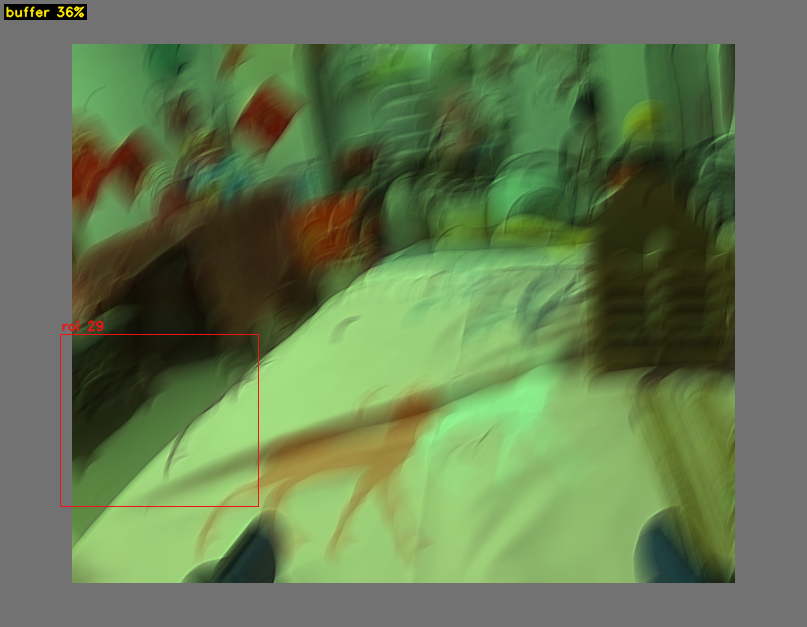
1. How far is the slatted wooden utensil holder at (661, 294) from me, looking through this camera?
about 35.9 cm
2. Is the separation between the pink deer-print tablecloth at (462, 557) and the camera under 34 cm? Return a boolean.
true
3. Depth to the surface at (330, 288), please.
about 227.4 cm
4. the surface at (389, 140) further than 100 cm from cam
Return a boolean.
true
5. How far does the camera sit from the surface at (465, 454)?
about 33.3 cm
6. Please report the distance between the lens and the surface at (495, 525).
about 25.6 cm
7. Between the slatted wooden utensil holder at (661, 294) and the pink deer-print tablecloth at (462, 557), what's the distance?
about 29.1 cm
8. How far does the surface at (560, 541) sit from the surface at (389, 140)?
about 234.8 cm
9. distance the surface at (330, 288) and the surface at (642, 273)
about 200.5 cm
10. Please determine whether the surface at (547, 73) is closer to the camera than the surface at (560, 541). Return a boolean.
false
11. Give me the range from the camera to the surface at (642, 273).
about 35.9 cm
